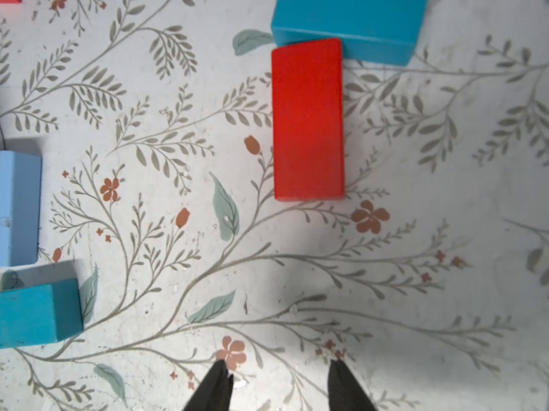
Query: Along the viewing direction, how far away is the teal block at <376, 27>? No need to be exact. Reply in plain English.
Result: It's 0.10 metres away.
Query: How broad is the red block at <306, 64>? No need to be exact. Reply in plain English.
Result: 0.03 metres
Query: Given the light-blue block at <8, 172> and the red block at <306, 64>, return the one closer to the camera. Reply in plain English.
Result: The red block is closer.
